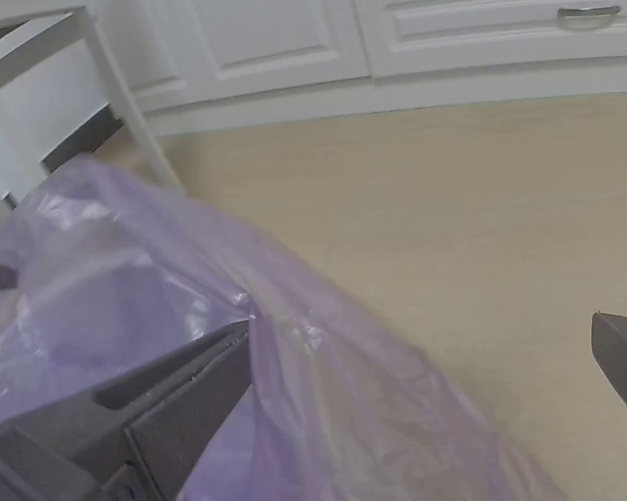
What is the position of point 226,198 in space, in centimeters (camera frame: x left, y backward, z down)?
(15.9, -65.2, -8.8)

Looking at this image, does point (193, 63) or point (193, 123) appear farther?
point (193, 123)

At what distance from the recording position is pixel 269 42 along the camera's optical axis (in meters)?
0.62

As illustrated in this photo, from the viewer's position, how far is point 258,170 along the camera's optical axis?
0.68m

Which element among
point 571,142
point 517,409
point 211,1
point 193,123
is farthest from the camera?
point 193,123

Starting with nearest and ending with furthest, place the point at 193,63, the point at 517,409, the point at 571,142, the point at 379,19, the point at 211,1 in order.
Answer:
1. the point at 517,409
2. the point at 571,142
3. the point at 379,19
4. the point at 211,1
5. the point at 193,63

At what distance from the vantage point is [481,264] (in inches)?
14.61

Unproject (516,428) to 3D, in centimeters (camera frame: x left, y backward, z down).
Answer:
(-15.6, -26.1, 16.2)

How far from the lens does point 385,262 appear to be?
0.43m

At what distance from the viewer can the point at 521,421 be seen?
10.31 inches

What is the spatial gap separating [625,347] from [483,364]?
268mm

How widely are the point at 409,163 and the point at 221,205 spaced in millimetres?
336

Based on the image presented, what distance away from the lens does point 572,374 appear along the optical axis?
0.26 m

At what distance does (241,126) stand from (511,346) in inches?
29.71

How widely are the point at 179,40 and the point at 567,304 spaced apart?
84.9cm

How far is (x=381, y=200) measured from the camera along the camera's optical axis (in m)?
0.50

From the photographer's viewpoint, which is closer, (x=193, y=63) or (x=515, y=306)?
(x=515, y=306)

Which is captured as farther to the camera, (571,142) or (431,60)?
(431,60)

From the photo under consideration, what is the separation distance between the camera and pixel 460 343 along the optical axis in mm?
329

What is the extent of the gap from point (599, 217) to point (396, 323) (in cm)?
27.4

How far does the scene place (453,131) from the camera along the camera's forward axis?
542 millimetres

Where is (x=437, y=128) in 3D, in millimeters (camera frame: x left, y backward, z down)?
(-213, -565, -210)

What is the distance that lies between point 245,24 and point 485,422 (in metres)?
0.72
